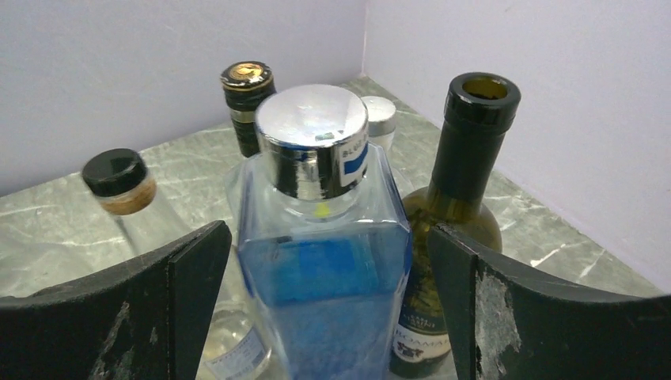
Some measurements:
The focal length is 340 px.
Held up as a printed transparency and seen from its reverse side, which side of the dark green bottle near (483, 95) would the blue bottle near (324, 239) be on, right or left?
(A) left (B) right
(B)
If the photo is revealed on screen with an upward wipe, which of the dark green bottle near (483, 95) or the blue bottle near (324, 239) shows up first?
(A) the dark green bottle (B) the blue bottle
(B)
If the photo were flipped upside down, which of the blue bottle near (324, 239) or the dark green bottle near (483, 95) would end up nearer the bottom edge?
(A) the blue bottle (B) the dark green bottle
(B)
To pass between the blue bottle near (324, 239) and the dark green bottle near (483, 95) without going around either, which side of the blue bottle near (324, 239) should the fingers skim past, right or left?
(A) right (B) left
(A)
